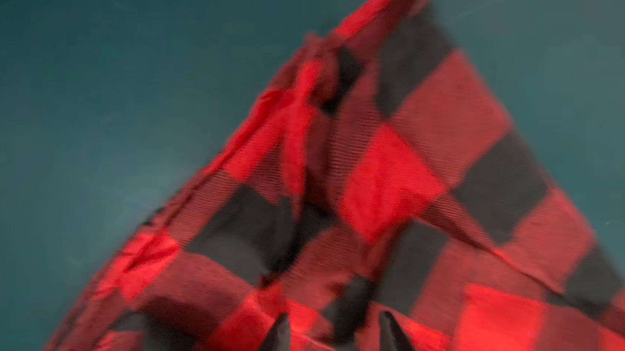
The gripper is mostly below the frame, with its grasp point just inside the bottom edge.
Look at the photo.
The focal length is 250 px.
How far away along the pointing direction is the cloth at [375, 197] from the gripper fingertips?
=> 37 mm from the fingertips.
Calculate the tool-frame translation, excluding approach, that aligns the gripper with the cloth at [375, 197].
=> The in-plane displacement from the gripper axis to the cloth at [375, 197] amounts to 20 mm to the right and 36 mm up.
